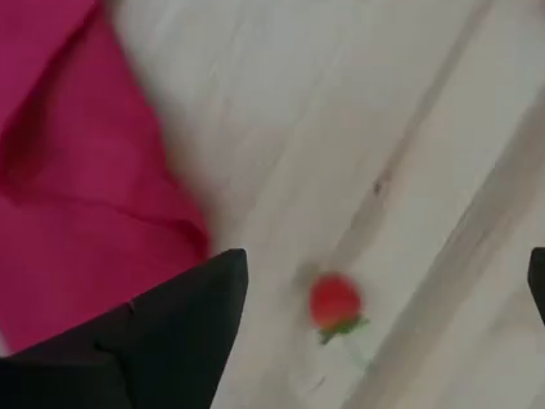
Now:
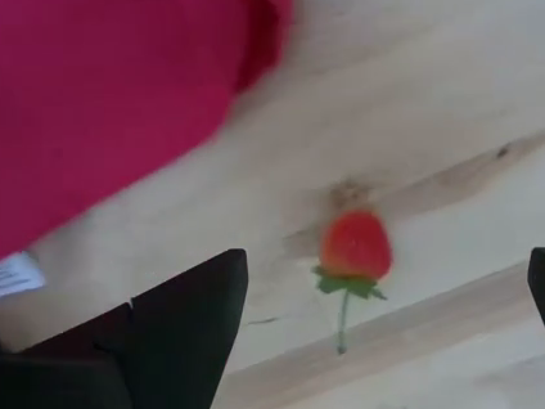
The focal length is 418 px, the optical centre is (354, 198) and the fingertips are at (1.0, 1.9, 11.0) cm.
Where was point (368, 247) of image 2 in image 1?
[339, 298]
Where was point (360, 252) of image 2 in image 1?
[332, 305]
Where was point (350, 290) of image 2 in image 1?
[341, 332]
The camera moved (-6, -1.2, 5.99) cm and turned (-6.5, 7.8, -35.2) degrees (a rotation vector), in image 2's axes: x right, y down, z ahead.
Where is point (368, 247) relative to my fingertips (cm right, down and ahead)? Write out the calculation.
In image 1: (339, 298)
Lens distortion: small
Without the rotation = (339, 298) rotated by (6.5, -7.8, 35.2) degrees = (244, 210)
Shift in x = 244 − 368 = -124 px
Pixels from centre = 244 − 354 = -110 px
Depth = (focal length × move right − pixels from centre × move ahead) ÷ shift = (418 × (-6) − (-110) × 5.99) ÷ (-124) = (-2508 − (-658.9)) ÷ (-124) = -1849.1 ÷ (-124) = 14.9 cm
Right of the camera = (x − centre x) × depth ÷ focal length = (368 − 354) × 14.9 ÷ 418 = 0.5 cm
Down from the camera = (y − centre y) × depth ÷ focal length = (247 − 198) × 14.9 ÷ 418 = 1.7 cm
From the fingertips = (right, down, depth) − fingertips = (0.5, 1.7, 14.9) − (1.0, 1.9, 11.0) = (-0.5, -0.2, 3.9) cm
Would closing now pinch that exact spot? no
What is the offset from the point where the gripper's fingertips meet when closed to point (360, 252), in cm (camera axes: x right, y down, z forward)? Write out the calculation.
In image 1: (332, 305)
Lens distortion: small
Without the rotation = (332, 305) rotated by (6.5, -7.8, 35.2) degrees = (234, 211)
Shift in x = 234 − 360 = -126 px
Pixels from centre = 234 − 354 = -120 px
Depth = (focal length × move right − pixels from centre × move ahead) ÷ shift = (418 × (-6) − (-120) × 5.99) ÷ (-126) = (-2508 − (-718.8)) ÷ (-126) = -1789.2 ÷ (-126) = 14.2 cm
Right of the camera = (x − centre x) × depth ÷ focal length = (360 − 354) × 14.2 ÷ 418 = 0.2 cm
Down from the camera = (y − centre y) × depth ÷ focal length = (252 − 198) × 14.2 ÷ 418 = 1.8 cm
From the fingertips = (right, down, depth) − fingertips = (0.2, 1.8, 14.2) − (1.0, 1.9, 11.0) = (-0.8, -0.1, 3.2) cm
Would closing now pinch that exact spot? no
